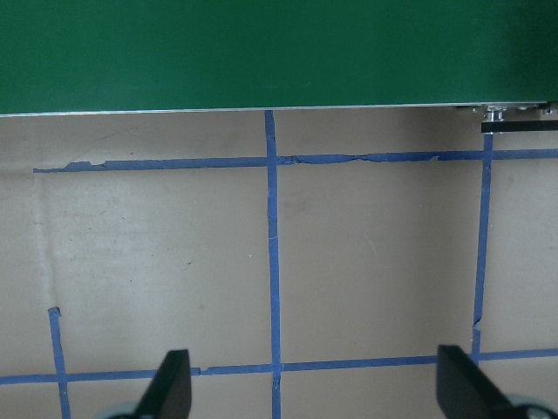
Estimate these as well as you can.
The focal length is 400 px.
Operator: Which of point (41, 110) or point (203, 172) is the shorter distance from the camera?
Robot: point (41, 110)
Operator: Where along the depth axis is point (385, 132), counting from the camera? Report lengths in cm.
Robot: 44.0
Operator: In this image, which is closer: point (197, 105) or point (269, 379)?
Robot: point (197, 105)
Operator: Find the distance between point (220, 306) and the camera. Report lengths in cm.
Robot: 46.2
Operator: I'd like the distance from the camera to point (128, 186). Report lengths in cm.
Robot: 43.5
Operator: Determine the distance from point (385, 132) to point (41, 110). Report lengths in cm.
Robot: 33.4
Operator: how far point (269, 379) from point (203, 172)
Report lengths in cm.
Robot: 25.6
